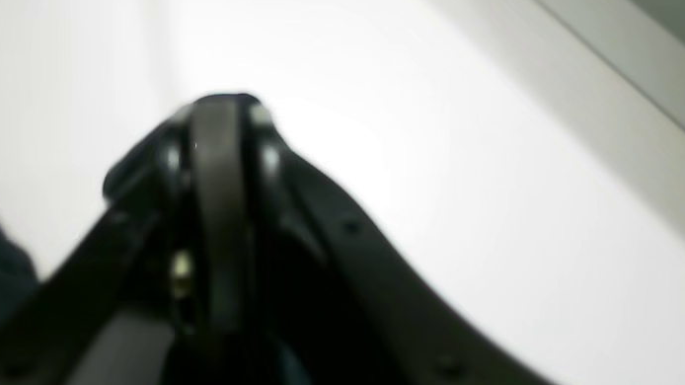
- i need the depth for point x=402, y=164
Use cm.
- 35.2 centimeters
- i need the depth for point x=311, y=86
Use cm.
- 35.6 centimeters
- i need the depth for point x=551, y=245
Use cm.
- 35.7 centimeters
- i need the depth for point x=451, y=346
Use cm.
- 6.5 centimeters
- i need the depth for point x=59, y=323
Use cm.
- 6.3 centimeters
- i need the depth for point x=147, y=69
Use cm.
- 32.8 centimeters
